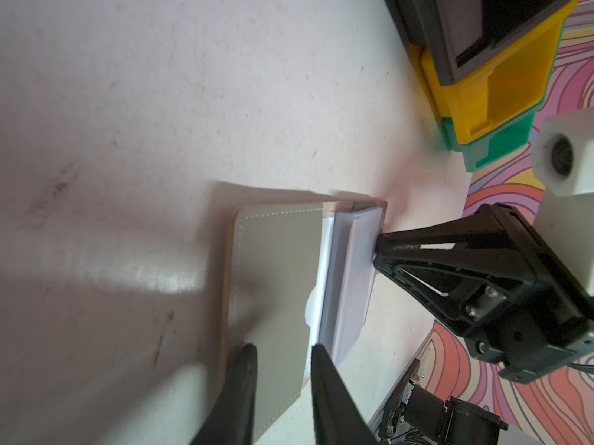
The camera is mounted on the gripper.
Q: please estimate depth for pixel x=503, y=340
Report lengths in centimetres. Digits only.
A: 16.5
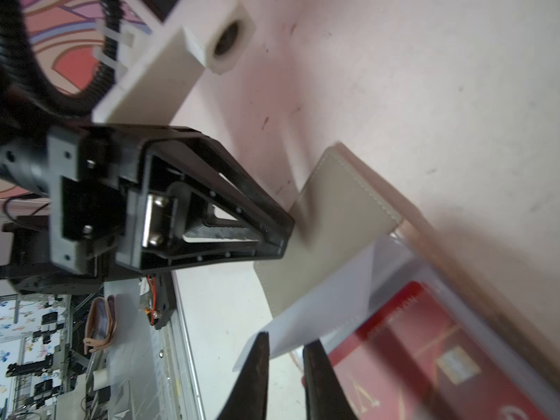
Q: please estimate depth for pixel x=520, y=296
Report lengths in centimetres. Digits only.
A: 7.6
